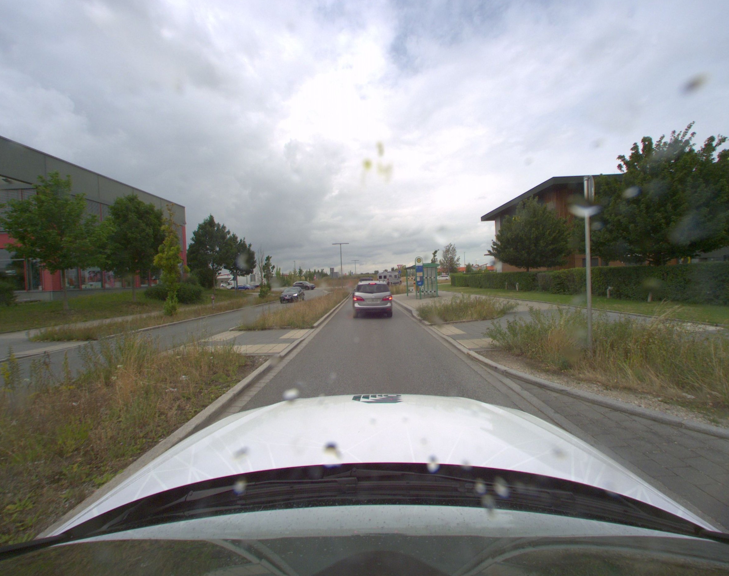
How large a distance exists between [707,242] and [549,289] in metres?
8.90

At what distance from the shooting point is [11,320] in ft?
49.4

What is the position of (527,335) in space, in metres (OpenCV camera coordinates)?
(3.17, 0.92, 5.75)

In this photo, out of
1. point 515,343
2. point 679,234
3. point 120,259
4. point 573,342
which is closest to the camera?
point 573,342

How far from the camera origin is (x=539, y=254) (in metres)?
20.3

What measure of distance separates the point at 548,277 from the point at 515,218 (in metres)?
5.56

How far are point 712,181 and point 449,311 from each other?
1011 cm

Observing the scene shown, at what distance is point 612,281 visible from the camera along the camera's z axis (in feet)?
44.0

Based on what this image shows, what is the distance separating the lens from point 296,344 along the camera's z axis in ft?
24.2

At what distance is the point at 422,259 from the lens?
20.8m

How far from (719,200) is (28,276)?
45.9m

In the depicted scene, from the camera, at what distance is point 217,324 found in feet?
43.5

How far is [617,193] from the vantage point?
1132 cm

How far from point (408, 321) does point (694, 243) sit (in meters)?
10.3

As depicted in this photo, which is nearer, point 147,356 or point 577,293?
point 147,356

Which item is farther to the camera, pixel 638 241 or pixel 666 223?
pixel 638 241

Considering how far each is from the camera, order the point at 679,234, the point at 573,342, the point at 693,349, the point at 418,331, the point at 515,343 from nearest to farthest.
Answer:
the point at 693,349 < the point at 573,342 < the point at 515,343 < the point at 418,331 < the point at 679,234

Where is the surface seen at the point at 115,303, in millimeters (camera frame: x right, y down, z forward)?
(-18040, 1137, 22227)

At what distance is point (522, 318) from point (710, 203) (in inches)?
388

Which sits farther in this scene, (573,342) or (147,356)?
(573,342)

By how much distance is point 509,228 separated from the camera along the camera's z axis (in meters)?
22.0

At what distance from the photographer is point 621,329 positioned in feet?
16.6

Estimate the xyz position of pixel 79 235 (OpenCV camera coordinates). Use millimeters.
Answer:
(-15758, -2857, 16945)
